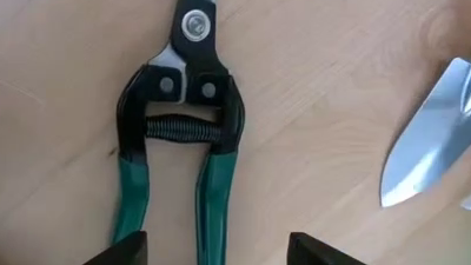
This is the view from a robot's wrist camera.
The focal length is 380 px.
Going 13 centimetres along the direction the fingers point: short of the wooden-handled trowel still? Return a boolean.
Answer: false
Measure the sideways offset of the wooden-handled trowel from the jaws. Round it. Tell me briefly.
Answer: Should be 11 centimetres to the right.
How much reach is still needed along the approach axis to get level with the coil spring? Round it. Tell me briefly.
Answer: 4 centimetres more.
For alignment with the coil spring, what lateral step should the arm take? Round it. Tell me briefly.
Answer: Estimate: 1 centimetre to the left.
